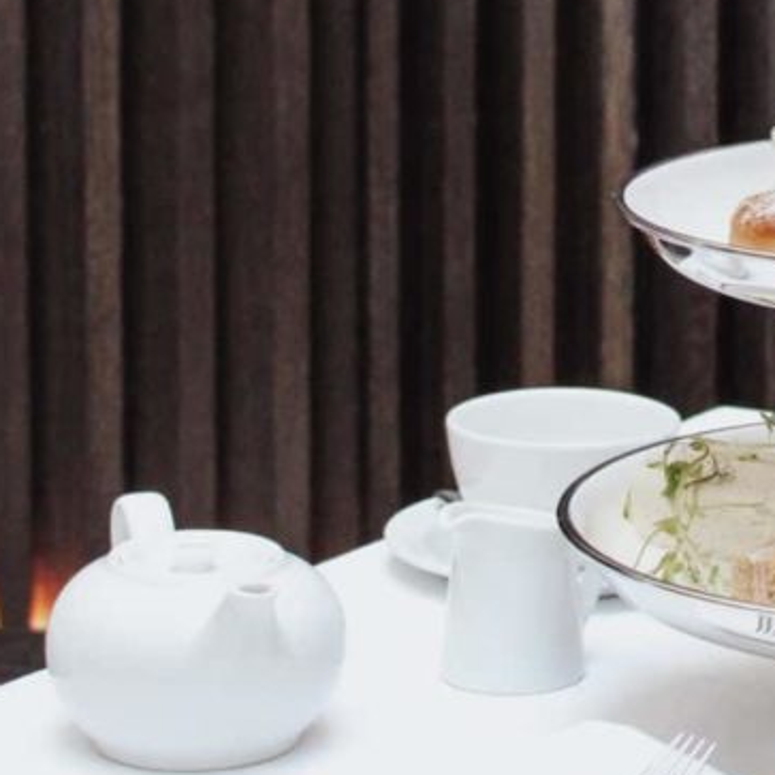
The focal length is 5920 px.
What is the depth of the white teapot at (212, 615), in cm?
227.5
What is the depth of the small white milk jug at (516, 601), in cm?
238.4
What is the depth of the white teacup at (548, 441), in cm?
253.4
